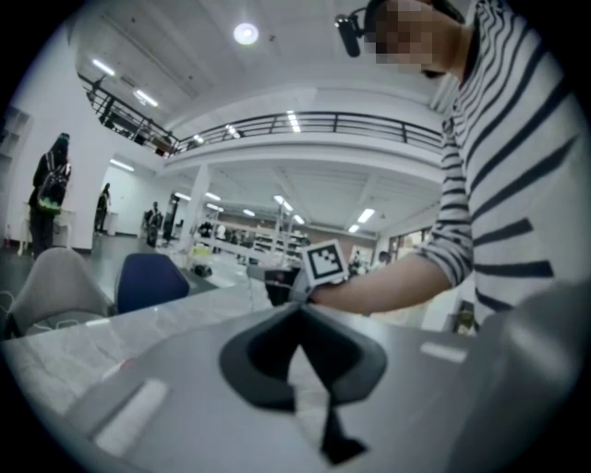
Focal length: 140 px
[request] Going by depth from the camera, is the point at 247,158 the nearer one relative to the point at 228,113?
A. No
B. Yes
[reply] B
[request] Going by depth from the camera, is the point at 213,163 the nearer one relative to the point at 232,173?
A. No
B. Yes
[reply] B
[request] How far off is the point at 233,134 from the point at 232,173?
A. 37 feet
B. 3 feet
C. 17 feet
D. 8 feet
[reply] B
